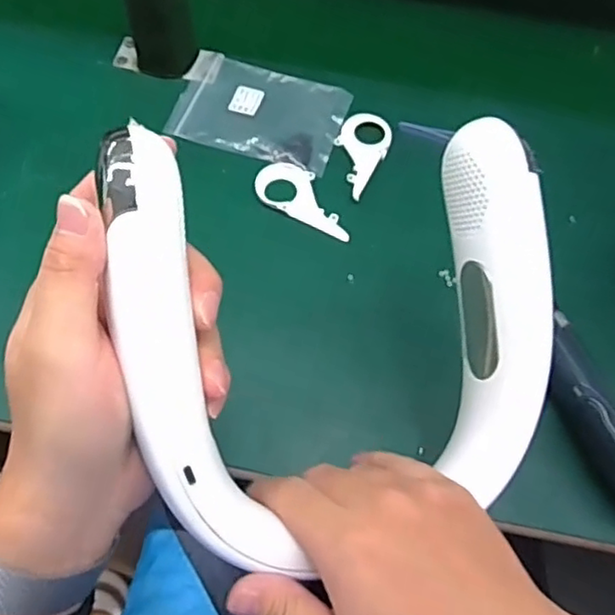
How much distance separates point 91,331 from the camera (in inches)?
8.92

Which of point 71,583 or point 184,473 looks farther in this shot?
point 71,583

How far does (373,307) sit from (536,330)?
0.20m

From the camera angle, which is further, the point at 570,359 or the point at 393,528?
the point at 570,359

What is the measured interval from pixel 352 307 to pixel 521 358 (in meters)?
0.20

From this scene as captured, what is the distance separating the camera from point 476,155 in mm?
307

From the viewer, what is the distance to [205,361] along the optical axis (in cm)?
25.9

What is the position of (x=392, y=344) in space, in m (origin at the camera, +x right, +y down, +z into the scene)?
(0.065, 0.028, 0.482)

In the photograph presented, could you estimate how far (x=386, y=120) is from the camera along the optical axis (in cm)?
58.2

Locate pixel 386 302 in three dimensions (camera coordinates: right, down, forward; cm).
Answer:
(6.1, -0.4, 49.6)

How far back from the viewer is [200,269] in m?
0.26

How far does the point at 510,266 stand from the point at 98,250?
0.19m

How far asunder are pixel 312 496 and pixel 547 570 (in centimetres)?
44.3

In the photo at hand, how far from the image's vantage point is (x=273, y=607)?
0.26 meters

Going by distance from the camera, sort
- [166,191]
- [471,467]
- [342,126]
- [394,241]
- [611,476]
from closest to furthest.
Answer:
[166,191]
[471,467]
[611,476]
[394,241]
[342,126]

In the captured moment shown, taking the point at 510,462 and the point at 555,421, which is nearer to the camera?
the point at 510,462

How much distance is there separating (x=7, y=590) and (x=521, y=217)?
273 millimetres

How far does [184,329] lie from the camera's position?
0.24 metres

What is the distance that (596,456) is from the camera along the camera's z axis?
438 mm

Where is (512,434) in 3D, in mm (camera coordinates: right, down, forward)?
(100, 62, 310)

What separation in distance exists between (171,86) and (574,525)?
509mm

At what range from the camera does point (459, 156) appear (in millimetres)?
317

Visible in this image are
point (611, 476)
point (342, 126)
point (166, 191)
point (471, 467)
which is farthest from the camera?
point (342, 126)
